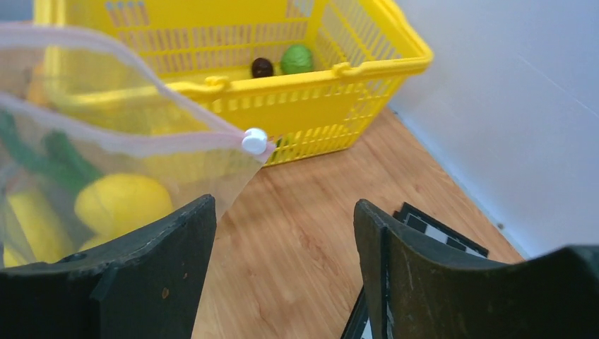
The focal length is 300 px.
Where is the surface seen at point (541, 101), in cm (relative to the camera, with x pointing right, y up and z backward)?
(37.9, 10.3, -46.4)

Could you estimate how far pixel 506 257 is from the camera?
21.53 inches

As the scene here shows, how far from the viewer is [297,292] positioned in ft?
1.457

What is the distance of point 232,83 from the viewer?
0.315 meters

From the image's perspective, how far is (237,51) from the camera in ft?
2.043

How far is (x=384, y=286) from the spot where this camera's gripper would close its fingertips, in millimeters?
66

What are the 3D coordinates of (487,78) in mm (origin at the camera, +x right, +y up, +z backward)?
(329, 154, -518)

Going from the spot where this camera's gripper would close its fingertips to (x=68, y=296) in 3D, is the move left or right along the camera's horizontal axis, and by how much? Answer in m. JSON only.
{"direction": "left", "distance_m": 0.035}

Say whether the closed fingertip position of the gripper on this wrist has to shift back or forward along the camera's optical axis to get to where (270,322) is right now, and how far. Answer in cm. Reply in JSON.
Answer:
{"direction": "forward", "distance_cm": 26.6}

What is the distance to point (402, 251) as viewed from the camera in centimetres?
8.3

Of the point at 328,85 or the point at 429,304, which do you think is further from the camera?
the point at 328,85

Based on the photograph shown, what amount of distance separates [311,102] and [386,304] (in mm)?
335

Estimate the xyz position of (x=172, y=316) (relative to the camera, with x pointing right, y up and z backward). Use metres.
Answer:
(-0.040, -0.048, -0.097)

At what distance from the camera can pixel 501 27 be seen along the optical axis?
475 millimetres

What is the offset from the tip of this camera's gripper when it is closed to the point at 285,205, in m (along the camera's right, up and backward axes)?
(-0.014, -0.046, -0.366)

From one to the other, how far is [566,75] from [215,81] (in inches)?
19.15

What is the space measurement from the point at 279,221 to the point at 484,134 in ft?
1.340

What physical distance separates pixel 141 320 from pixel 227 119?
0.313 metres

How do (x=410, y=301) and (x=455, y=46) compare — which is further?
(x=455, y=46)

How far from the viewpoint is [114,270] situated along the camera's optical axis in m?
0.067

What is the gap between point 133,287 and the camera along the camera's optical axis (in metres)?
0.074

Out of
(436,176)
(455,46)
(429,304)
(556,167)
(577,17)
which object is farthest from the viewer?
(436,176)

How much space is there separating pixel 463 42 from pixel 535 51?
113 mm

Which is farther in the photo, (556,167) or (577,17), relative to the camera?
(556,167)

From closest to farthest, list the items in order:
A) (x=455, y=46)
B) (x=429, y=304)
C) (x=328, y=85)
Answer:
1. (x=429, y=304)
2. (x=328, y=85)
3. (x=455, y=46)

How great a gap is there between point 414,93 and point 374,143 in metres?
0.144

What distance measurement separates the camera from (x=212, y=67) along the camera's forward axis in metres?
0.631
